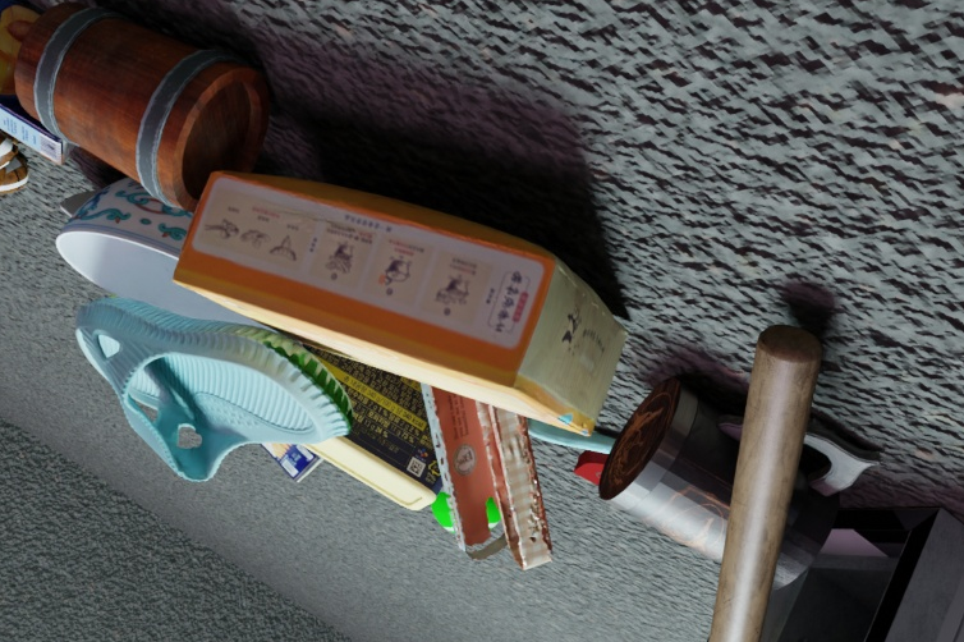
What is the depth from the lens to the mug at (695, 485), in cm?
65.2
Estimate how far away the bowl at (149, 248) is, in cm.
72.1
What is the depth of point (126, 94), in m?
0.588
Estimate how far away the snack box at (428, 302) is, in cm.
61.4
